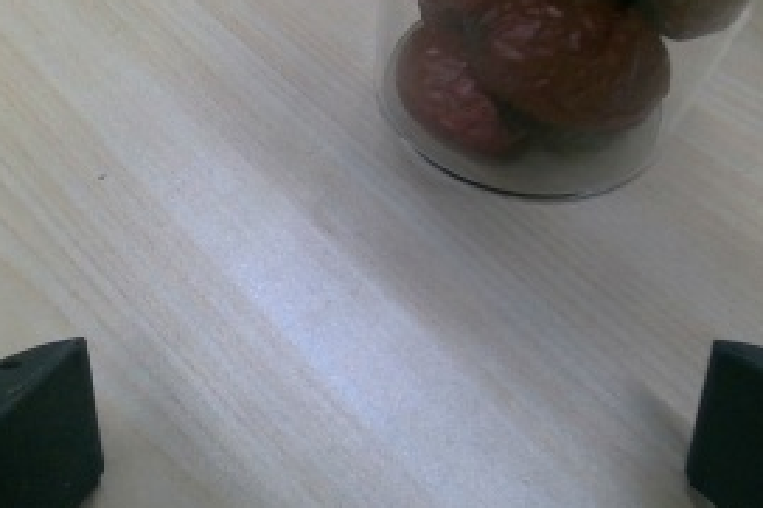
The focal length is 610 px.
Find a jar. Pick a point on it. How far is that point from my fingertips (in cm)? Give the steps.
Where the fingertips would meet: pixel (386, 357), depth ≈ 11.2 cm
Jar: pixel (542, 77), depth ≈ 10.0 cm
Ahead = object depth - fingertip depth = 10.0 - 11.2 = -1.2 cm
Right of the fingertips ≈ 2.5 cm
Down from the fingertips ≈ -4.7 cm
Straight-line distance = √(ahead² + right² + down²) = √((-1.2)² + 2.5² + (-4.7)²) = 5.5 cm
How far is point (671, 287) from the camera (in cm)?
11.2
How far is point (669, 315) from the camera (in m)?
0.109
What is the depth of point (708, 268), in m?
0.114
